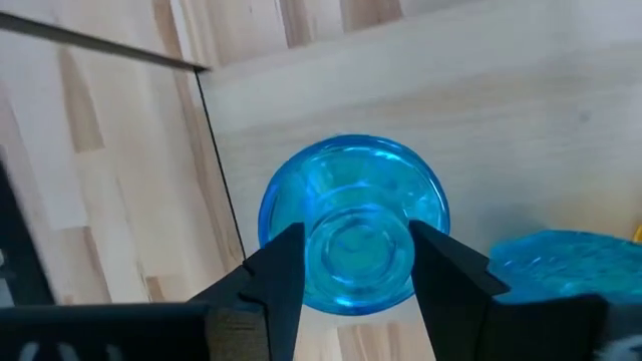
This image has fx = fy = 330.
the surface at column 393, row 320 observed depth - 0.281 meters
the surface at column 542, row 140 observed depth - 0.194 meters
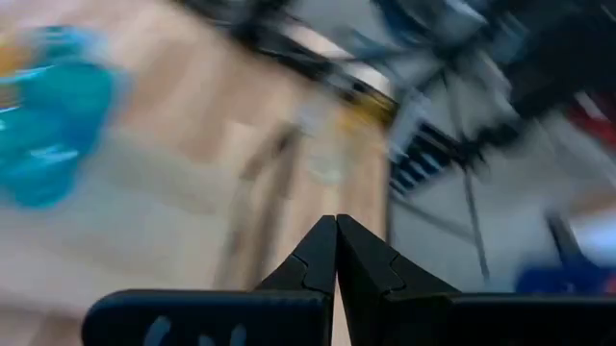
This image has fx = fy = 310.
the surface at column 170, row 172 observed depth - 0.375 meters
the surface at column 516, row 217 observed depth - 2.437 meters
